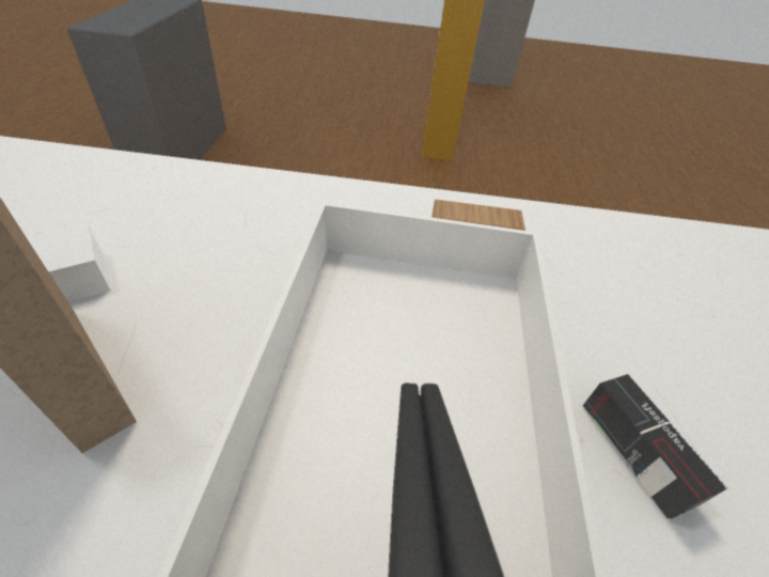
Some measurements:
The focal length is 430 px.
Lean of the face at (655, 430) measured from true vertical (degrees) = 90
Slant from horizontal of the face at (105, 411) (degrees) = 90
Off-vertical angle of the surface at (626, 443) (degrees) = 0
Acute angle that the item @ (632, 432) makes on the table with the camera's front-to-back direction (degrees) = 24
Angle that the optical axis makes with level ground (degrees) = 45
